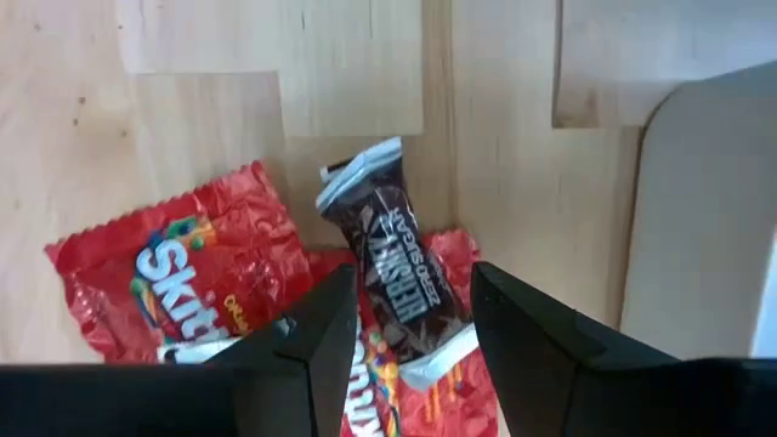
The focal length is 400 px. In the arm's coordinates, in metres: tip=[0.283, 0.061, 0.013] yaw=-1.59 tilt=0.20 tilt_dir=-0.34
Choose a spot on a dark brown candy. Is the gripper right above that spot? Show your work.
Dark brown candy: at (395, 248)
Where the gripper would land: (420, 273)
Error right in the image ≈ -0.007 m
Error up in the image ≈ 0.008 m
Image right, in the arm's axes = (cos(yaw), sin(yaw)) = (cos(-1.59), sin(-1.59)) = (-0.019, -1.000)
Image up, in the arm's axes = (-sin(yaw), cos(yaw)) = (1.000, -0.019)
Move = error right · image right + error up · image up = -0.007 · (-0.019, -1.000) + 0.008 · (1.000, -0.019) = (0.008, 0.007) m
New position = tip + move = (0.283, 0.061) + (0.008, 0.007) = (0.291, 0.068) m
Distance to move = √(0.008² + 0.007²) = 0.011 m
Lined up (within 0.02 m)? 0.011 < 0.02, so yes
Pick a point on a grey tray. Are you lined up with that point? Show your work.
Grey tray: at (704, 206)
Where the gripper would land: (420, 273)
Error right in the image ≈ 0.081 m
Error up in the image ≈ 0.021 m
Image right, in the arm's axes = (cos(yaw), sin(yaw)) = (cos(-1.59), sin(-1.59)) = (-0.019, -1.000)
Image up, in the arm's axes = (-sin(yaw), cos(yaw)) = (1.000, -0.019)
Move = error right · image right + error up · image up = 0.081 · (-0.019, -1.000) + 0.021 · (1.000, -0.019) = (0.019, -0.081) m
New position = tip + move = (0.283, 0.061) + (0.019, -0.081) = (0.302, -0.020) m
Distance to move = √(0.019² + (-0.081)²) = 0.083 m
Lined up (within 0.02 m)? 0.083 ≥ 0.02, so no
